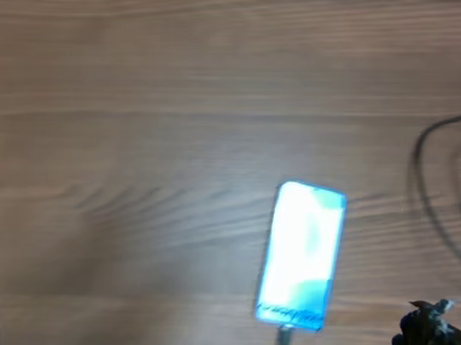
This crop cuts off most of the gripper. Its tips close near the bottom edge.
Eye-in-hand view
Robot, is the phone near (310, 205) under 0.2 m from your finger tips? Answer yes or no.
Answer:
no
